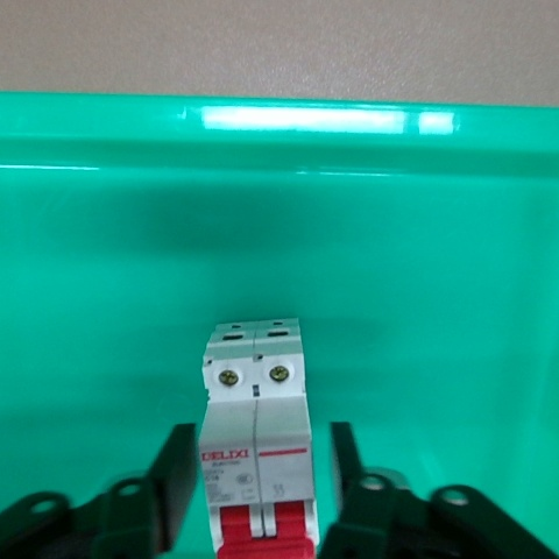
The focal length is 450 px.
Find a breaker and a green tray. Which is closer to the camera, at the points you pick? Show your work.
Breaker: at (256, 433), depth ≈ 14.3 cm
Green tray: at (460, 255), depth ≈ 19.0 cm
Depths: 14.3 < 19.0
Answer: breaker
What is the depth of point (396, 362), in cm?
20.3
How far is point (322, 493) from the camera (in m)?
0.221
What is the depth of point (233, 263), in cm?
18.9
